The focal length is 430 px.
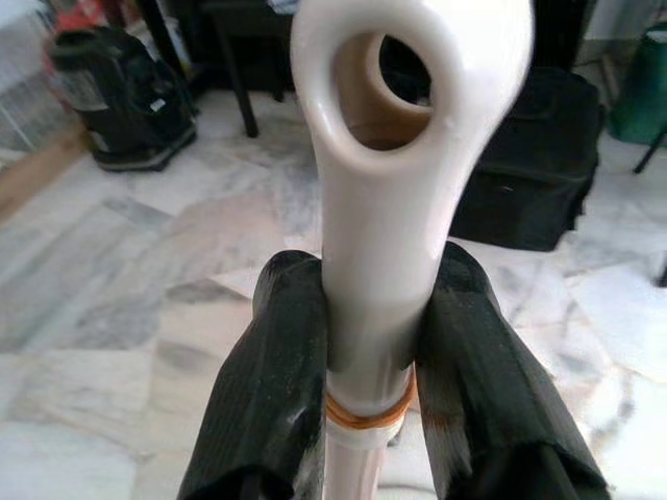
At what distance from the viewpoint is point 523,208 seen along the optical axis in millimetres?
881

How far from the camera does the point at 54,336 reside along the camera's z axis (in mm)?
946

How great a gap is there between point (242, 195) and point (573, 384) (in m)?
0.913

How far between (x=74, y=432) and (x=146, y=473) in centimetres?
17.7

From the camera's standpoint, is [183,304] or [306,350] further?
[183,304]

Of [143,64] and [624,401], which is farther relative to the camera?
[143,64]

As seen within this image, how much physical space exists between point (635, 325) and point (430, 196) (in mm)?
973

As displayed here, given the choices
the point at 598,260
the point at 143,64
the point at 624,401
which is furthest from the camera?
the point at 143,64

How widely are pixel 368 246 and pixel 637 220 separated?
1165 mm

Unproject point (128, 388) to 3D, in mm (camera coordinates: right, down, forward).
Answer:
(-414, 283, 852)

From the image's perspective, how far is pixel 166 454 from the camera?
77.2 cm

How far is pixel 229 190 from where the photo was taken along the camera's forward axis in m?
1.225

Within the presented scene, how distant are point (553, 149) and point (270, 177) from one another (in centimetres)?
73.8

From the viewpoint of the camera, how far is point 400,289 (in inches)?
2.79

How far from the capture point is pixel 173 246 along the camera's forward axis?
1.096m

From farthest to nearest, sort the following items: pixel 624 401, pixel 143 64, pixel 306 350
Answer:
pixel 143 64, pixel 624 401, pixel 306 350

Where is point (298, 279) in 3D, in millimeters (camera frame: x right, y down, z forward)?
(-7, 6, 78)

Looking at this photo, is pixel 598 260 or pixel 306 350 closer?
pixel 306 350

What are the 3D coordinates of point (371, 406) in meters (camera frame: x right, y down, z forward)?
(0.008, 0.036, 0.095)

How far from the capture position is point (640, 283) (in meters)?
0.884

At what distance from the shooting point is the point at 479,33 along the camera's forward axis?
64 mm

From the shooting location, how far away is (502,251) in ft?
3.187

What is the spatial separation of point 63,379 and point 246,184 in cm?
65.3
